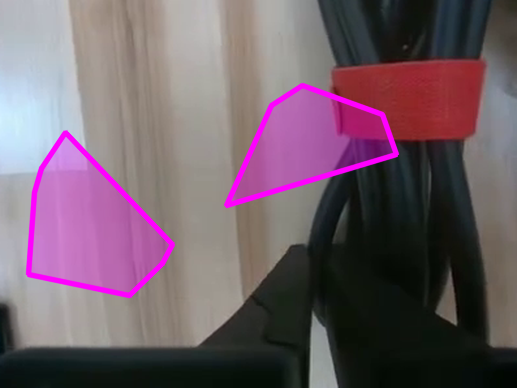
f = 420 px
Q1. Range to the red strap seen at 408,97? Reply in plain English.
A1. It's about 77 millimeters away.

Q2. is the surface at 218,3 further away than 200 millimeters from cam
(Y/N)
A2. N

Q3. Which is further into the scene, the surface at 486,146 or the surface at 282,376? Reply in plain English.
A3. The surface at 486,146.

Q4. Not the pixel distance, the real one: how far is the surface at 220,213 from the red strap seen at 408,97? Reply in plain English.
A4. That's roughly 52 millimeters.

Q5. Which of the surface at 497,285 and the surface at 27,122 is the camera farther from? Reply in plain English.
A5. The surface at 27,122 is deeper.

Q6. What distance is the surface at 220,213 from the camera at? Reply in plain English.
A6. 106 millimeters or so.

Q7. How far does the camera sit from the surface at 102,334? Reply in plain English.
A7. It's 122 millimeters away.

